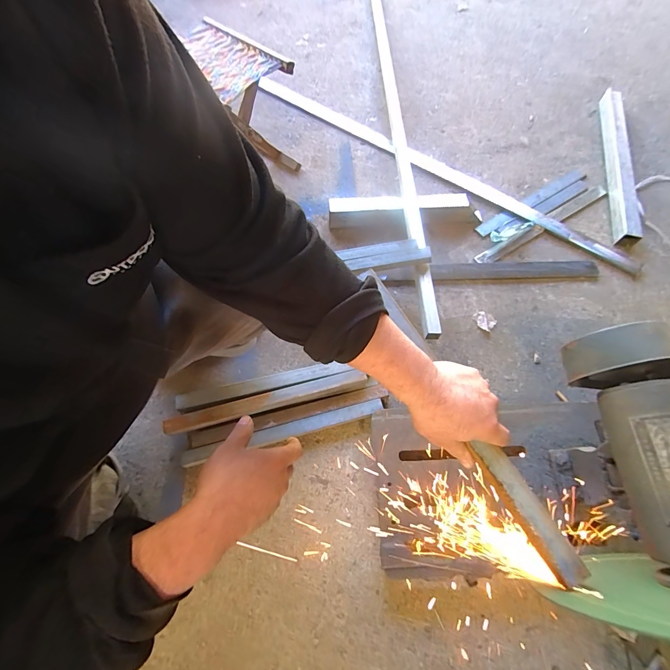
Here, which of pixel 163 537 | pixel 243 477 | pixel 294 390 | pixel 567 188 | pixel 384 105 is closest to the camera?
pixel 163 537

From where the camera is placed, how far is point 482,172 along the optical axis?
3.671 feet

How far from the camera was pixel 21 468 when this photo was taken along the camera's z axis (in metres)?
0.25

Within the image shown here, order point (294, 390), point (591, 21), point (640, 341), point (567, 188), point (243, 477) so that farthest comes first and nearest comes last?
point (591, 21)
point (567, 188)
point (294, 390)
point (640, 341)
point (243, 477)

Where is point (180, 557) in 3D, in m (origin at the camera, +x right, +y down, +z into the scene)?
(-0.132, 0.191, 0.294)

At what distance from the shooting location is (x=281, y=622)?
622 mm

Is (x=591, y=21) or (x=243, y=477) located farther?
(x=591, y=21)

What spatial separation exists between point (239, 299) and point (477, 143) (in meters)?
1.17

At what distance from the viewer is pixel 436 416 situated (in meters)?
0.38

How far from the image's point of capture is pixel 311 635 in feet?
2.01

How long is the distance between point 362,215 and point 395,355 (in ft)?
2.31

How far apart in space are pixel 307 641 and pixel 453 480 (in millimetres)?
385

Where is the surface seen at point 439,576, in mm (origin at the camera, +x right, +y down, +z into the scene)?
(185, 426, 606)

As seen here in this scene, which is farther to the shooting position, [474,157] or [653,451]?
[474,157]

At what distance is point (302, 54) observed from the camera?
1393 millimetres

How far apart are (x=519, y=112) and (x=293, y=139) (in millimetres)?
810

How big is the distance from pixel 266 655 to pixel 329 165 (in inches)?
48.80

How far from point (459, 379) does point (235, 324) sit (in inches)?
11.56

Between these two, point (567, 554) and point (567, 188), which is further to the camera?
point (567, 188)

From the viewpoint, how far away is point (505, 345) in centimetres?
86.5

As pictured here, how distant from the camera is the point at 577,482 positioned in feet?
2.15

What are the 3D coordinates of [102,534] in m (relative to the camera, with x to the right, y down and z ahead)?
(-0.199, 0.171, 0.293)

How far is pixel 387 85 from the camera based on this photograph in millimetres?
1267
